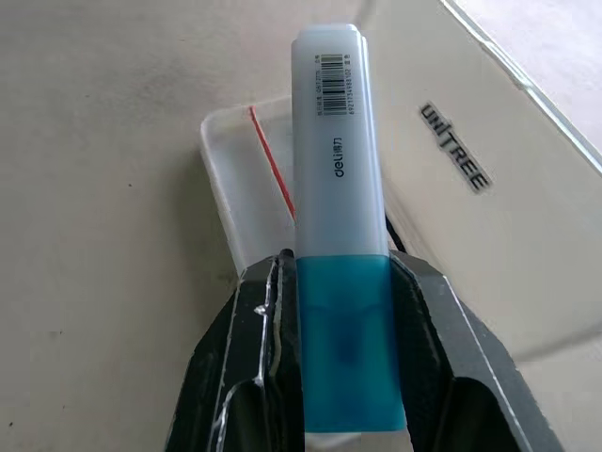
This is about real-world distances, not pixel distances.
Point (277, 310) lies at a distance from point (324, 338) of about 1.5 cm.
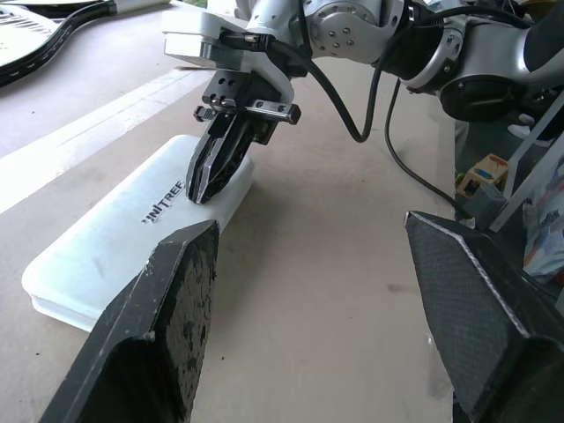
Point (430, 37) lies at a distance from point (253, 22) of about 14.1 cm.
